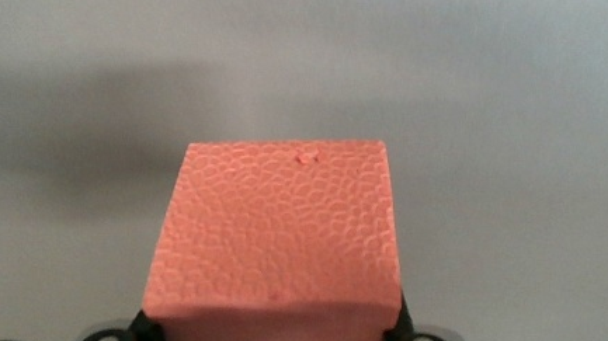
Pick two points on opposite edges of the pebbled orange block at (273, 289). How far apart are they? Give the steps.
Physical size ≈ 5.6 cm
Edge pixels: (146, 289), (399, 289)
Apparent size = 399 − 146 = 253 px
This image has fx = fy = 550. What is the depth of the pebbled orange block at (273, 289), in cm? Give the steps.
Distance from the camera = focal length × physical size / apparent size = 550 × 5.6 / 253 = 12.2 cm
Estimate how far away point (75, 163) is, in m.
0.251
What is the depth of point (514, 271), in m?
0.356
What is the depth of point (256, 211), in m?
0.137
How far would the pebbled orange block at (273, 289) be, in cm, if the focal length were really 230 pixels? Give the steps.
Distance from the camera = focal length × physical size / apparent size = 230 × 5.6 / 253 = 5.1 cm
